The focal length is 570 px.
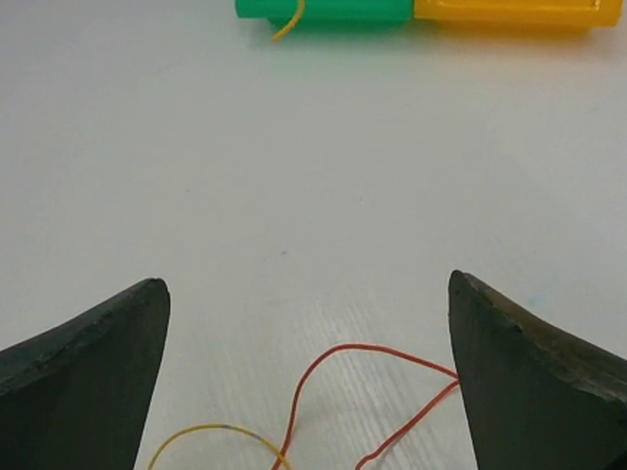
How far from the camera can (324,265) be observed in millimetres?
296

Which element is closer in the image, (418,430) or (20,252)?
(418,430)

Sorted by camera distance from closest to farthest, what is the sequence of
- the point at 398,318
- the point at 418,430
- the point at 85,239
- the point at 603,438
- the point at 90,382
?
the point at 603,438 → the point at 90,382 → the point at 418,430 → the point at 398,318 → the point at 85,239

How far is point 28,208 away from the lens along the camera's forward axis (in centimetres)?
35.3

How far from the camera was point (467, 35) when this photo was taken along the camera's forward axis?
0.376 meters

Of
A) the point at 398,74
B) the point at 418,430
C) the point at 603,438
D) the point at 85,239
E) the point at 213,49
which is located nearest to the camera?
the point at 603,438

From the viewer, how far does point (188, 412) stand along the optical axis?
0.866 feet

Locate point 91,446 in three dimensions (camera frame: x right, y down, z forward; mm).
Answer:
(-39, 38, 103)

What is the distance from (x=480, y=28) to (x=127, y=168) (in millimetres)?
249

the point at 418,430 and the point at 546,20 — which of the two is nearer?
the point at 418,430

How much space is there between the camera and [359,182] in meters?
0.322

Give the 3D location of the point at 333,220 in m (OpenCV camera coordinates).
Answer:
(0.011, -0.008, 0.310)

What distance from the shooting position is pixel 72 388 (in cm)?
9.6

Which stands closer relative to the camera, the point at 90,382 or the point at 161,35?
the point at 90,382

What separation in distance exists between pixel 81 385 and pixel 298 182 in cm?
23.9

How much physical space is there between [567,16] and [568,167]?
0.097 m

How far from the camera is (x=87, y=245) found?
32.9 centimetres

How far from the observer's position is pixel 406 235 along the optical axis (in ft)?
0.976

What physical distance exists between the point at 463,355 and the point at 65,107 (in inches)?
14.21

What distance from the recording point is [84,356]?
3.93 inches

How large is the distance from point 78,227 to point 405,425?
0.713 feet

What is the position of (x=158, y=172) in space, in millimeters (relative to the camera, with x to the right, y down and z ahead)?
(-95, -38, 352)

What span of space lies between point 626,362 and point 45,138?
0.388 m
